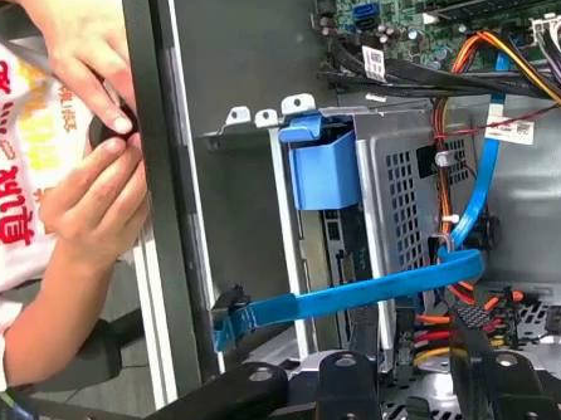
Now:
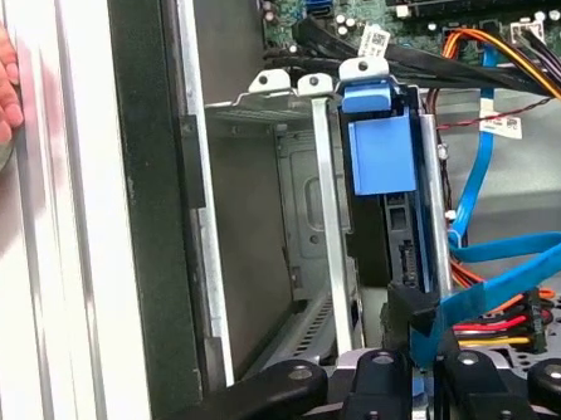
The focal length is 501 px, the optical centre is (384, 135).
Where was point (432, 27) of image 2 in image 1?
[462, 29]
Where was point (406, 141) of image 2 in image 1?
[332, 166]
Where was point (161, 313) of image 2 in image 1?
[172, 288]
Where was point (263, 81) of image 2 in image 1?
[234, 115]
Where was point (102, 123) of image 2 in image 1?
hidden
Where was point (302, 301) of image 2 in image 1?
hidden
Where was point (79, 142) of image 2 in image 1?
hidden
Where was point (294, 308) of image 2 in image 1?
hidden
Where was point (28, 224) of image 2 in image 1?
hidden
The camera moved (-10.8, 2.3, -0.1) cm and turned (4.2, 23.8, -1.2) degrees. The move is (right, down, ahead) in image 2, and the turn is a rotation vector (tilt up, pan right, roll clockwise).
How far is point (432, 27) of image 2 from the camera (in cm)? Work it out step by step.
In image 1: (462, 29)
Lens distortion: small
Without the rotation = (462, 29) rotated by (-4.2, -23.8, 1.2) degrees = (252, 65)
Shift in x = 252 - 432 = -180 px
Pixels from centre = 252 - 384 = -132 px
Depth = (focal length * move right - pixels from centre * move ahead) / shift = (501 * (-10.8) - (-132) * (-0.1)) / (-180) = (-5410.8 - 13.2) / (-180) = -5424 / (-180) = 30.1 cm
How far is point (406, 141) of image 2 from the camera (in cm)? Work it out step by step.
In image 1: (332, 166)
Lens distortion: small
Without the rotation = (332, 166) rotated by (-4.2, -23.8, 1.2) degrees = (95, 207)
Shift in x = 95 - 406 = -311 px
Pixels from centre = 95 - 384 = -289 px
Depth = (focal length * move right - pixels from centre * move ahead) / shift = (501 * (-10.8) - (-289) * (-0.1)) / (-311) = (-5410.8 - 28.9) / (-311) = -5439.7 / (-311) = 17.5 cm
